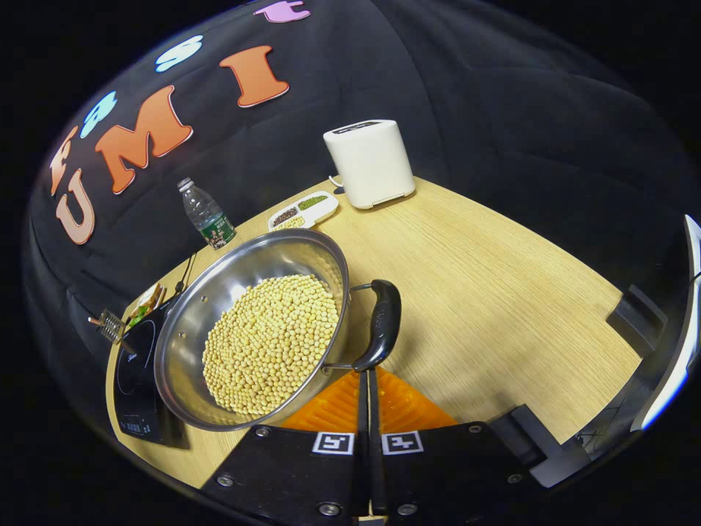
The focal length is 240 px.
### what depth is the spot at pixel (218, 159) at
As far as I can tell, the spot at pixel (218, 159) is 52.5 cm from the camera.

### How far from the camera would you say the spot at pixel (403, 324) is?
Relative to the camera, the spot at pixel (403, 324) sits at a depth of 19.4 cm.

### I wonder if the spot at pixel (413, 117) is further away from the camera than the spot at pixel (217, 286). Return a boolean.
true

### closest to cam between the spot at pixel (229, 224) and the spot at pixel (415, 298)?
In the depth comparison of the spot at pixel (229, 224) and the spot at pixel (415, 298), the closer one is the spot at pixel (415, 298).

